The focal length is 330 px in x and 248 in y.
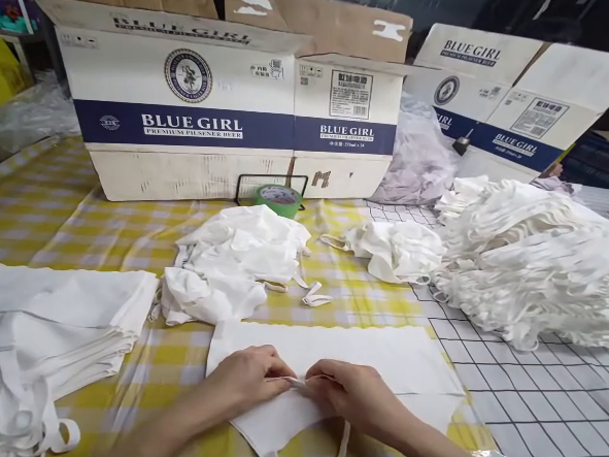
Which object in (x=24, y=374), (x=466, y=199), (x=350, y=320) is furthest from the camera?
(x=466, y=199)

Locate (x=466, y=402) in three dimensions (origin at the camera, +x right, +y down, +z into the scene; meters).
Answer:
(0.202, 0.287, 0.368)

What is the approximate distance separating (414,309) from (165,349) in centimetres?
38.0

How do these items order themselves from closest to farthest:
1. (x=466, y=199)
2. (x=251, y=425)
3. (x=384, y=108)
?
1. (x=251, y=425)
2. (x=384, y=108)
3. (x=466, y=199)

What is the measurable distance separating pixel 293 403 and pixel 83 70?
690 mm

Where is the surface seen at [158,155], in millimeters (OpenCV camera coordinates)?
(-263, -170, 616)

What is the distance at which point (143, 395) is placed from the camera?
300mm

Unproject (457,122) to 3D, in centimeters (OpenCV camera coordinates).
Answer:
(47.4, -42.4, 111.4)

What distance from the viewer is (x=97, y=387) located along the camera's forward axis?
0.297 metres

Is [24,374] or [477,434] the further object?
[477,434]

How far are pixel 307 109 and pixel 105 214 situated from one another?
1.521ft

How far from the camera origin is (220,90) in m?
0.618

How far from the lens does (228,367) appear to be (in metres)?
0.292

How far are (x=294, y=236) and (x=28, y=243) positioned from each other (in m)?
0.415

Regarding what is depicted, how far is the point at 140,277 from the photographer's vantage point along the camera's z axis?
40.9 cm

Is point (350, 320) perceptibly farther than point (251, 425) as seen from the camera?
Yes

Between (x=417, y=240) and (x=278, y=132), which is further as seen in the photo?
(x=278, y=132)

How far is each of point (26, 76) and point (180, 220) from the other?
249.3 centimetres

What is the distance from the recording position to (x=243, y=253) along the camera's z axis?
498 mm

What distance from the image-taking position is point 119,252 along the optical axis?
0.507 meters

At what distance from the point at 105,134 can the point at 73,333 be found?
0.448 m

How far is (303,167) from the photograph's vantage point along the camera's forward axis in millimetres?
729

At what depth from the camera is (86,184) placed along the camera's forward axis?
0.697m
